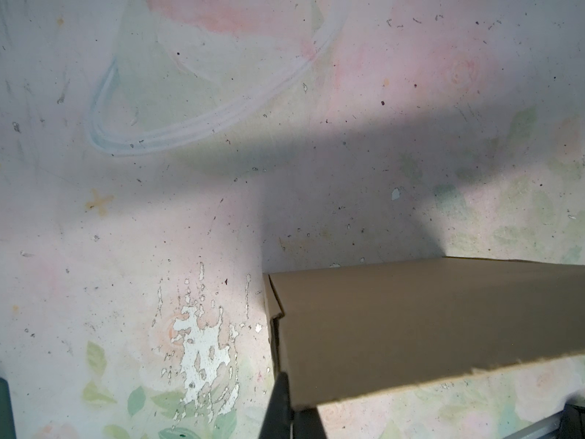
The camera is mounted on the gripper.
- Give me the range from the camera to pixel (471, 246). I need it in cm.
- Roughly 28.1 centimetres.
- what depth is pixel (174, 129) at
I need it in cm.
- 23.5 centimetres.
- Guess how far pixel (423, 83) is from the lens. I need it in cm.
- 27.4 centimetres from the camera.
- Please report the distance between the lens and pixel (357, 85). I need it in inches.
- Close to 10.3 inches.
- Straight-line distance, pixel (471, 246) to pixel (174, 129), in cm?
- About 33.4 centimetres.
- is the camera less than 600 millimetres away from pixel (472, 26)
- Yep
